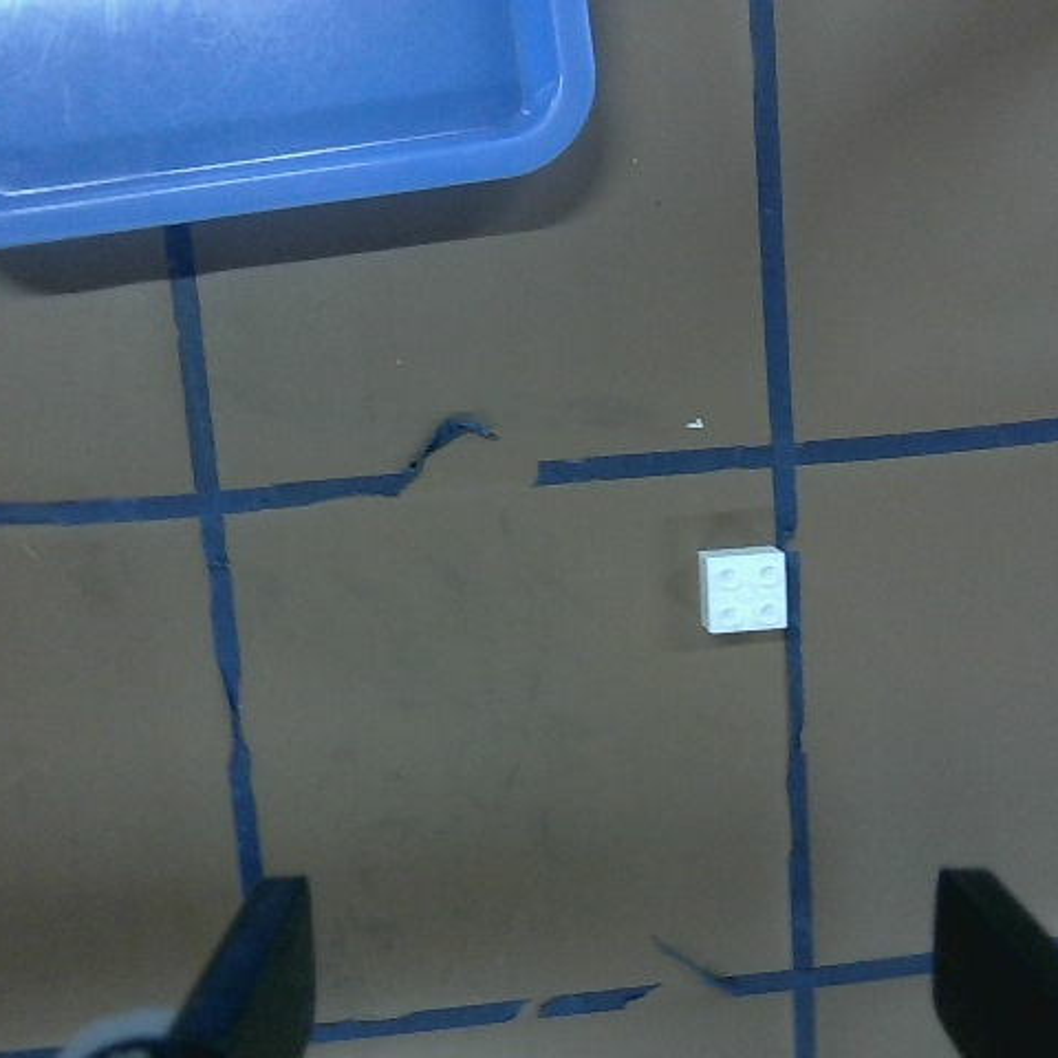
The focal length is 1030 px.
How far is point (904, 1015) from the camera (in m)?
0.466
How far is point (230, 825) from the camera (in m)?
0.436
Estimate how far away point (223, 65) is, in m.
0.400
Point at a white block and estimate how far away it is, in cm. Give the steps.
Position in the image: (741, 578)
Opposite edges: (702, 592), (786, 588)
Apparent size = sqrt((786 - 702)**2 + (592 - 588)**2) = 84 px
Real size ~ 3.4 cm
Distance from the camera = focal length * real size / apparent size = 1030 * 3.4 / 84 = 41.7 cm
